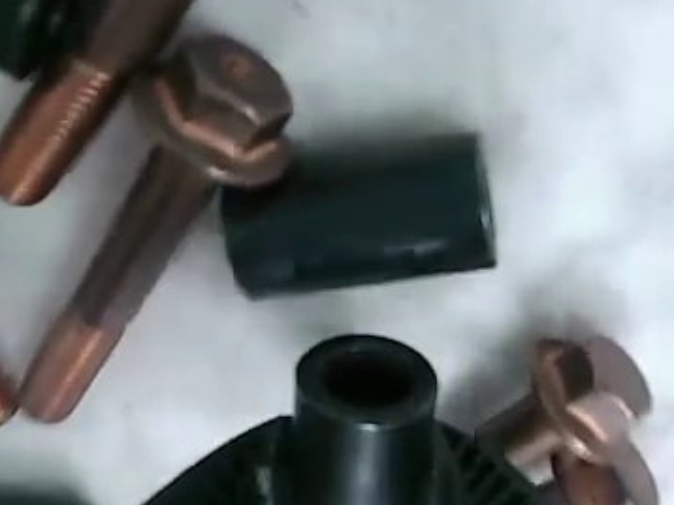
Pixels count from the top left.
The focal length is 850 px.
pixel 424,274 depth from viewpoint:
11 cm
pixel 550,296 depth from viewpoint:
12 cm
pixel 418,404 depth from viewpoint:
11 cm
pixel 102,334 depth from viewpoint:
13 cm
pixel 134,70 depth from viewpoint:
11 cm
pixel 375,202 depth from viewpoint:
11 cm
